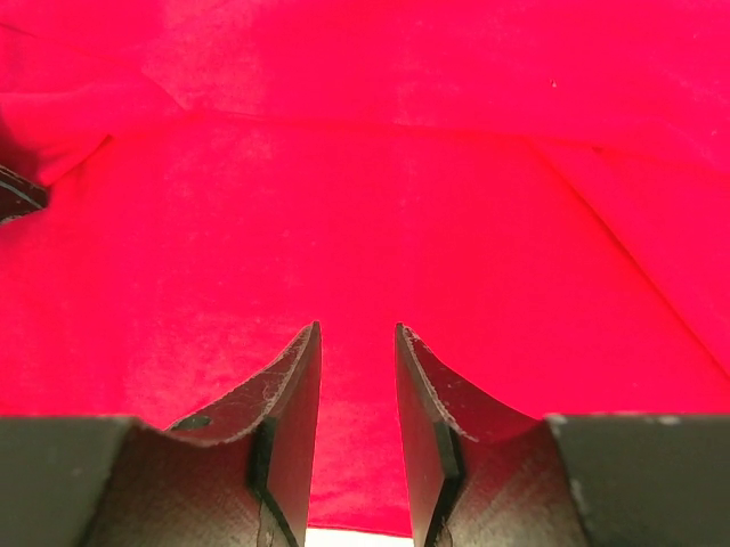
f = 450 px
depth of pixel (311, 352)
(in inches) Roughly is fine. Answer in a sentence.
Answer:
I'd estimate 5 in.
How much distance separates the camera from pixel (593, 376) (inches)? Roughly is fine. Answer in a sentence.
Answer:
It's 10 in away.
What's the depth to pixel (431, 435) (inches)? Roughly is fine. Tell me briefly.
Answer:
3 in, roughly.
